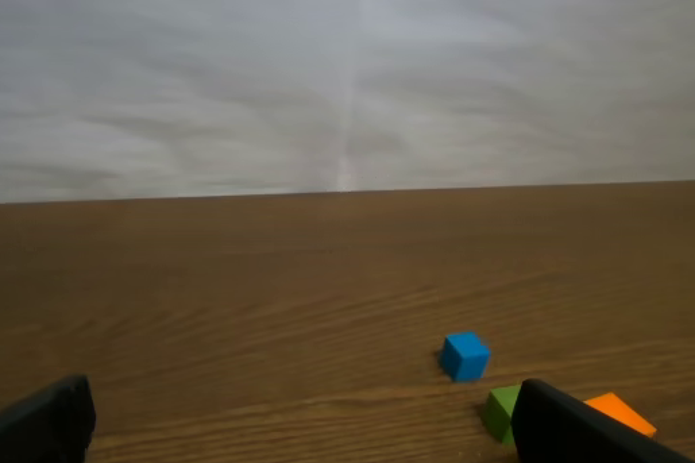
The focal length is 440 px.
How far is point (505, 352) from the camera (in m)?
0.383
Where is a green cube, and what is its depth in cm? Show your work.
Location: (499, 408)
Opposite edges: (496, 439), (502, 387)
Size in pixels = √((502 - 496)² + (439 - 387)²) = 52 px
Real size ≈ 3.6 cm
Distance from the camera = focal length · real size / size in pixels = 440 · 3.6 / 52 = 30.5 cm
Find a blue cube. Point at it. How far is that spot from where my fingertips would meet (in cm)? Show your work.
Where the fingertips would meet: pixel (299, 406), depth ≈ 9.6 cm
Blue cube: pixel (466, 354), depth ≈ 34.0 cm
Forward = object depth - fingertip depth = 34.0 - 9.6 = 24.4 cm
Right of the fingertips ≈ 13.1 cm
Down from the fingertips ≈ 5.0 cm
Straight-line distance = √(forward² + right² + down²) = √(24.4² + 13.1² + 5.0²) = 28.1 cm
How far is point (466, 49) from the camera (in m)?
0.616
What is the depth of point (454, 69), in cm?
62.8
